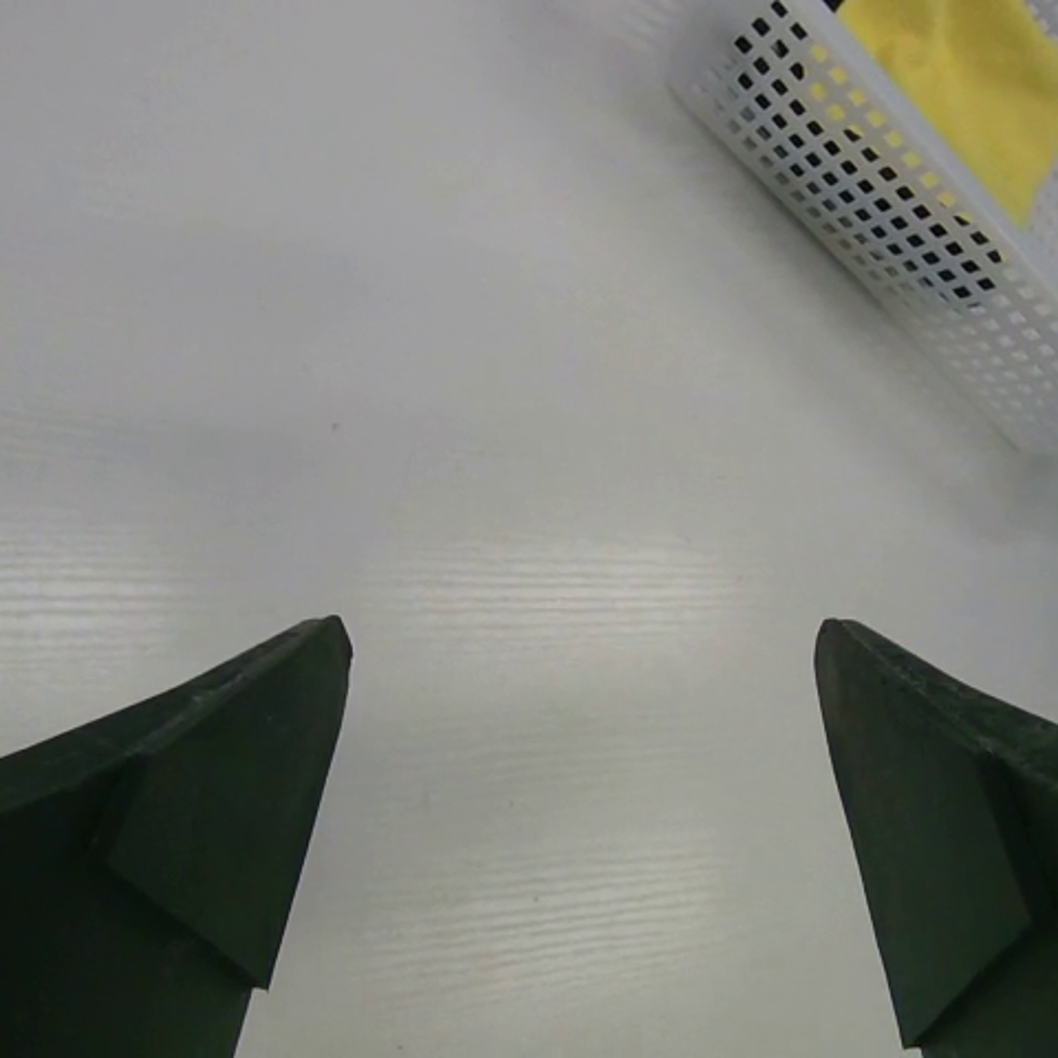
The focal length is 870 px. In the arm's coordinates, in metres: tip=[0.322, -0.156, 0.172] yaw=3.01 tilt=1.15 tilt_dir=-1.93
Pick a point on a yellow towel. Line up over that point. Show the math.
Yellow towel: at (1001, 93)
Where the gripper would land: (379, 679)
Error right in the picture ≈ 0.273 m
Error up in the picture ≈ 0.283 m
Picture right, in the arm's axes = (cos(yaw), sin(yaw)) = (cos(3.01), sin(3.01)) = (-0.991, 0.131)
Picture up, in the arm's axes = (-sin(yaw), cos(yaw)) = (-0.131, -0.991)
Move = error right × picture right + error up × picture up = 0.273 × (-0.991, 0.131) + 0.283 × (-0.131, -0.991) = (-0.308, -0.245) m
Goal = tip + move = (0.322, -0.156) + (-0.308, -0.245) = (0.014, -0.401) m
Length of the move = √((-0.308)² + (-0.245)²) = 0.394 m
Lined up before moving (within 0.02 m)? 0.394 ≥ 0.02, so no
